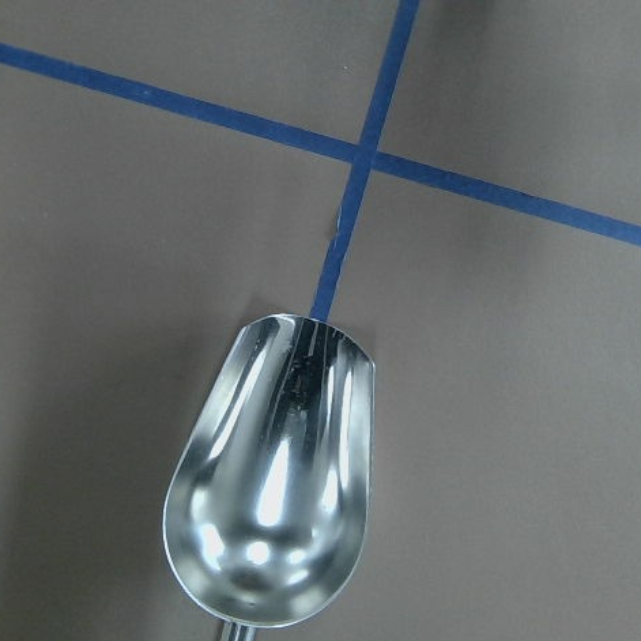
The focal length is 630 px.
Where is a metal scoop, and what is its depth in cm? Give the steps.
Location: (268, 493)
Edges: (176, 470), (368, 502)
Span in the image = √((368 - 176)² + (502 - 470)²) = 195 px
Real span ≈ 9.6 cm
Distance from the camera = focal length × real span / span in the image = 630 × 9.6 / 195 = 31.0 cm
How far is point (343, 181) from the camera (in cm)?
32.9
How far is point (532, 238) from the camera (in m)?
0.333
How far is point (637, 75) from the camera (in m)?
0.330
